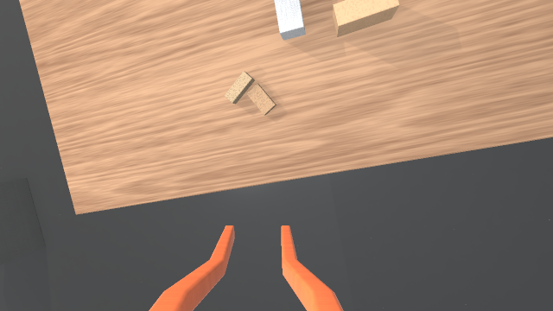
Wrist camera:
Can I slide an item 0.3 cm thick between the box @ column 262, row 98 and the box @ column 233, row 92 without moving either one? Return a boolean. True
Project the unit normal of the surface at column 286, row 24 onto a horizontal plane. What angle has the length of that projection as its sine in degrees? 0°.
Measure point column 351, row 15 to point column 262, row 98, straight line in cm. 18.7 cm.
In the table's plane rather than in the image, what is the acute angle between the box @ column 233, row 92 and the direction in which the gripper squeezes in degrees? 48°.
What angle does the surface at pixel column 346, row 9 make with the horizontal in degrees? 0°.
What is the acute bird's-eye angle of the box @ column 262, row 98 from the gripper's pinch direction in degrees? 49°.
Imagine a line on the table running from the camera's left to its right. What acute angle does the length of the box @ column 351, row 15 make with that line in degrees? 15°.
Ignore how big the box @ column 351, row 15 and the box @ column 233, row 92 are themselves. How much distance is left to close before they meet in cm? 15.7 cm.
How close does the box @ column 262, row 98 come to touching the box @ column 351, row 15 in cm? 15.0 cm.
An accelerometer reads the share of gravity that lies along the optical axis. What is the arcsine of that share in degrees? 77°.
